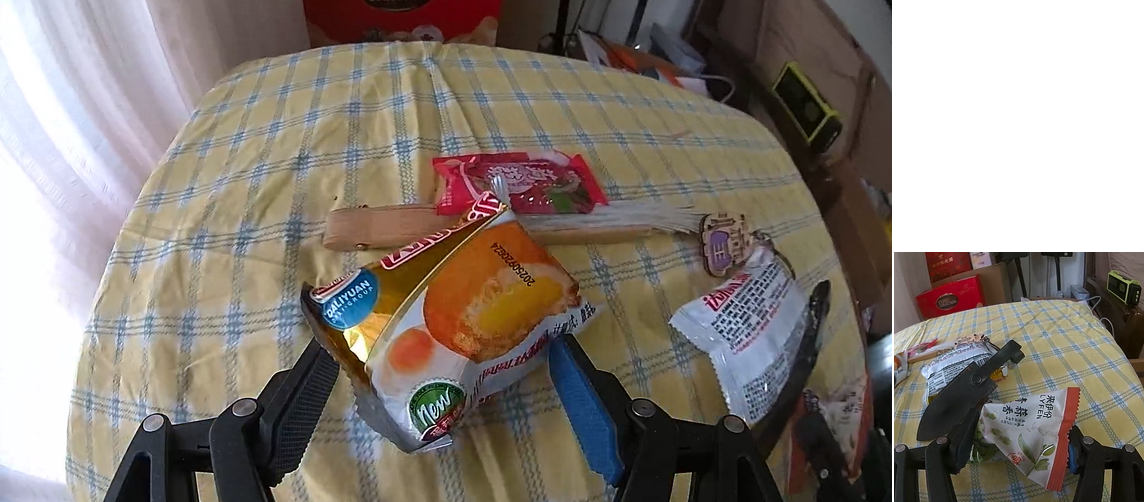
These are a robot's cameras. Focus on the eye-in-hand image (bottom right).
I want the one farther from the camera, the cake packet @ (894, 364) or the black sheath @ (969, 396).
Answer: cake packet
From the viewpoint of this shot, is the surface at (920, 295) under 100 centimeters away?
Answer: Yes.
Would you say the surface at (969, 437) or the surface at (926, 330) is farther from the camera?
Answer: surface at (926, 330)
